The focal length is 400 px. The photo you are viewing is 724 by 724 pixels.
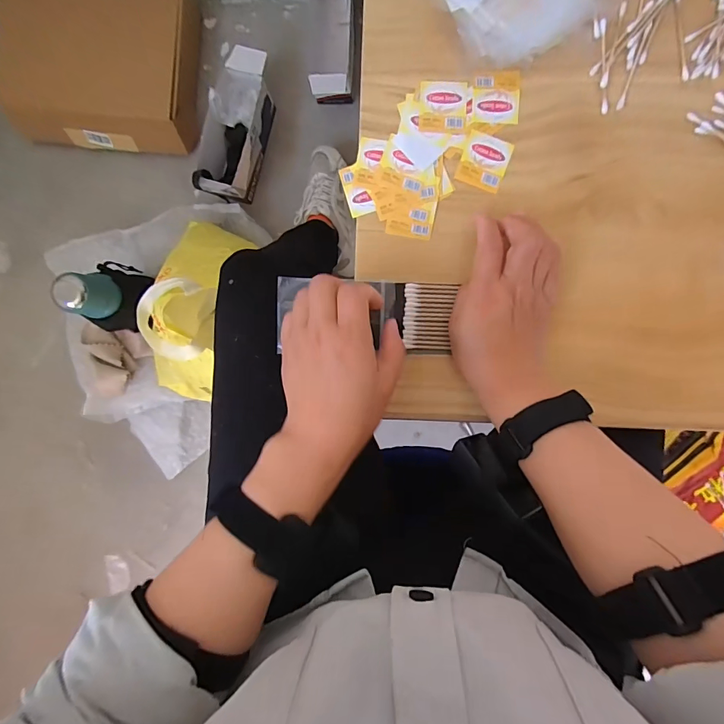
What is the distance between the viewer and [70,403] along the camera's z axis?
3.236 feet

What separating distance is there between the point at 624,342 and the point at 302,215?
61.6cm

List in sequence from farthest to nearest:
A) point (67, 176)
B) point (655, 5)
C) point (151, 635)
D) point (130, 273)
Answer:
point (67, 176)
point (130, 273)
point (655, 5)
point (151, 635)

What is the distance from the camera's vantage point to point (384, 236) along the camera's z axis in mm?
346

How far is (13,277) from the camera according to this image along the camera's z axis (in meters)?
0.944

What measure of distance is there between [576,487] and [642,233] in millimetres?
237

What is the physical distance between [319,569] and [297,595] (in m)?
0.021

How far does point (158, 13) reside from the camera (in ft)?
2.518

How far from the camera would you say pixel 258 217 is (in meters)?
0.892

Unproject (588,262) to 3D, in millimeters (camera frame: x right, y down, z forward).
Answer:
(190, -84, 336)

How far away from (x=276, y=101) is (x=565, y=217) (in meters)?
0.773

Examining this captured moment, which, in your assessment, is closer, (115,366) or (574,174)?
(574,174)

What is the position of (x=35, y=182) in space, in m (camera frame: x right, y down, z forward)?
(-0.746, -0.411, 0.915)

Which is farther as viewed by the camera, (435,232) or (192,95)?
(192,95)

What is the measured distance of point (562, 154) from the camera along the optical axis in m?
0.338

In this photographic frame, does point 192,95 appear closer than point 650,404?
No

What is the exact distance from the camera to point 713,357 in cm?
33.7

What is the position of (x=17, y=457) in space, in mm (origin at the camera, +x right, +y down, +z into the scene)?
(-803, 221, 937)

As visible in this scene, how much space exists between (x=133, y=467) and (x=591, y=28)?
1207 millimetres

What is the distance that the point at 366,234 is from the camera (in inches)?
13.63

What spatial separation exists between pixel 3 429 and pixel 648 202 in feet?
4.052

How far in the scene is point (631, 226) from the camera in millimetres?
341

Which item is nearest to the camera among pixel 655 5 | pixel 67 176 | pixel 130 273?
pixel 655 5
